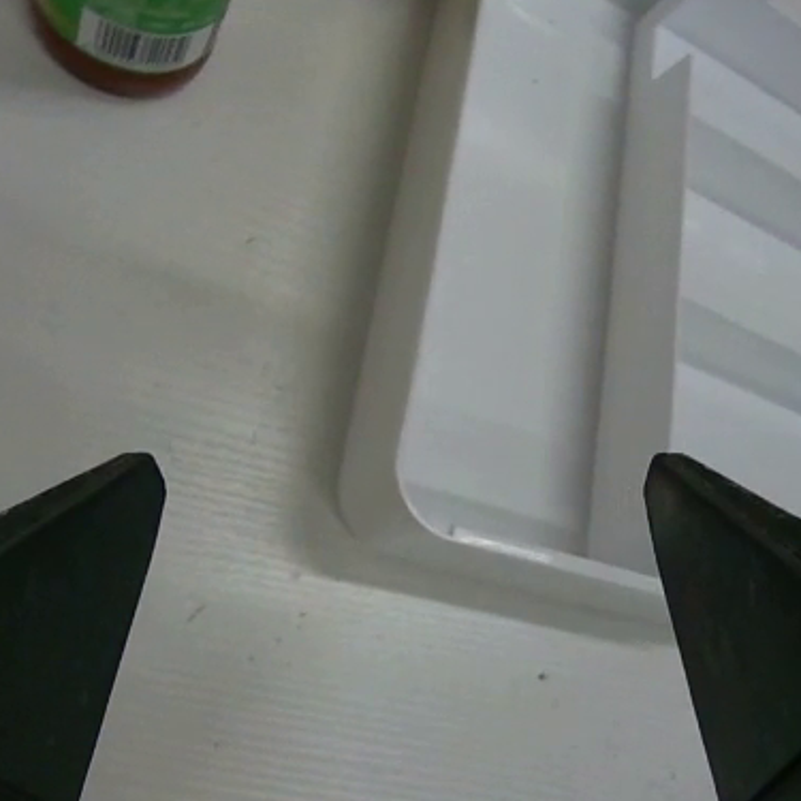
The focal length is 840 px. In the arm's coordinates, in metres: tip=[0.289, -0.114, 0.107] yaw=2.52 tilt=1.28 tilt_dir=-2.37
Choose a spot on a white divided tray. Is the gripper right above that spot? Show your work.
White divided tray: pixel (678, 236)
Where the gripper would land: (237, 549)
Gap right in the picture ≈ 0.133 m
Gap up in the picture ≈ 0.111 m
Picture right, in the arm's axes = (cos(yaw), sin(yaw)) = (cos(2.52), sin(2.52)) = (-0.813, 0.582)
Picture up, in the arm's axes = (-sin(yaw), cos(yaw)) = (-0.582, -0.813)
Move = gap right × picture right + gap up × picture up = 0.133 × (-0.813, 0.582) + 0.111 × (-0.582, -0.813) = (-0.173, -0.013) m
Target = tip + move = (0.289, -0.114) + (-0.173, -0.013) = (0.116, -0.127) m
Distance to move = √((-0.173)² + (-0.013)²) = 0.173 m
Lined up (within 0.02 m)? 0.173 ≥ 0.02, so no
